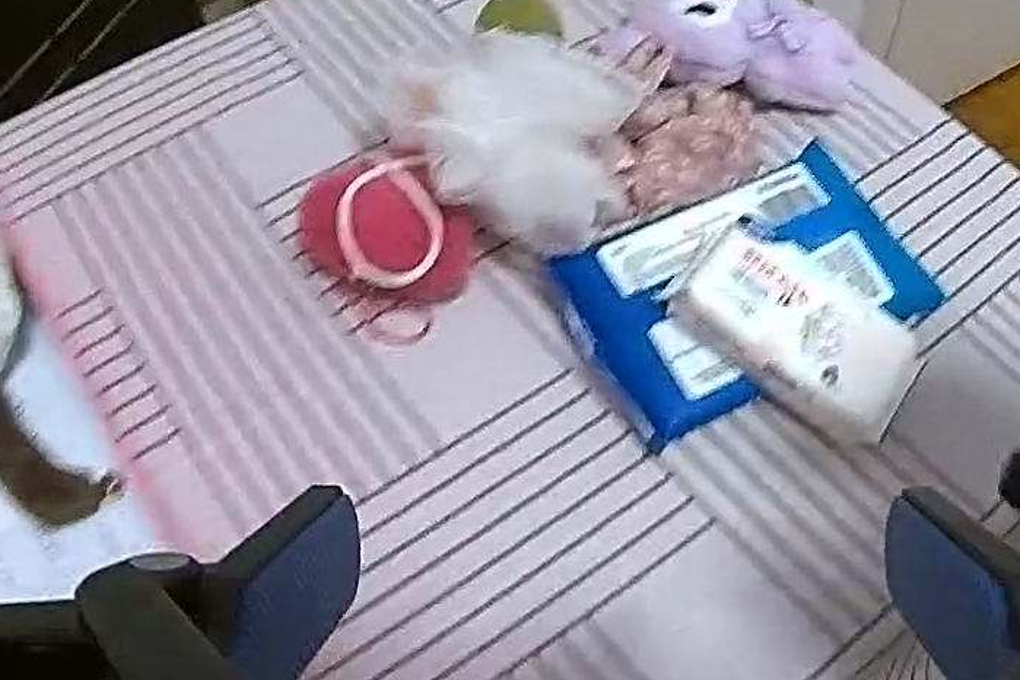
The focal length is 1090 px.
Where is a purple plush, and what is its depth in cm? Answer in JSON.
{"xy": [730, 24], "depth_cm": 44.3}
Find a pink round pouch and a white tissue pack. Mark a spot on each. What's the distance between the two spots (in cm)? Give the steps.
Pink round pouch: pixel (378, 232), depth ≈ 36.9 cm
White tissue pack: pixel (804, 334), depth ≈ 35.0 cm
Offset in the image plane ≈ 14.6 cm
Depth offset = 36.9 - 35.0 = 1.9 cm
Distance = √(offset in the image plane² + depth offset²) = √(14.6² + 1.9²) = 14.7 cm
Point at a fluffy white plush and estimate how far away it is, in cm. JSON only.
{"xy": [514, 132], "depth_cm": 35.6}
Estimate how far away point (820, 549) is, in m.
0.333
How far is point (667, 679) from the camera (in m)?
0.304
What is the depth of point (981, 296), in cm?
40.1
